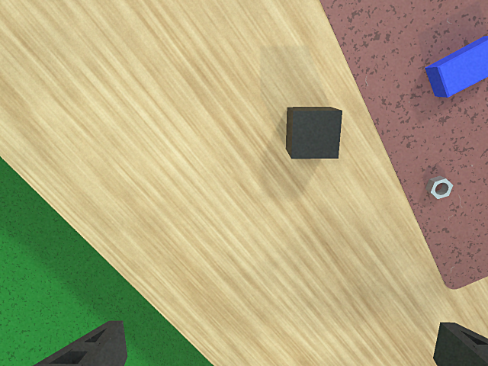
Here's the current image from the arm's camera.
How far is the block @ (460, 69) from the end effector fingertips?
22.8 cm.
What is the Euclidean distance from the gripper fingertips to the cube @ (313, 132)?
15.3 cm.
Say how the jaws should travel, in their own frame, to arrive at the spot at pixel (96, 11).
Left: 12.2 cm, up: 13.4 cm and forward: 17.1 cm.
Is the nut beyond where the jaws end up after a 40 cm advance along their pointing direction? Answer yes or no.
No.
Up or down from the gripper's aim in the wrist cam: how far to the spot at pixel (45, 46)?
Up: 11.0 cm.
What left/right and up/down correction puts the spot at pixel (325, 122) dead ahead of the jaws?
Right: 4.4 cm and up: 5.7 cm.
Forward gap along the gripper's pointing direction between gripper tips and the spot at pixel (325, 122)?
14.0 cm.
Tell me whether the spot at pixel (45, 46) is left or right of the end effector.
Left.
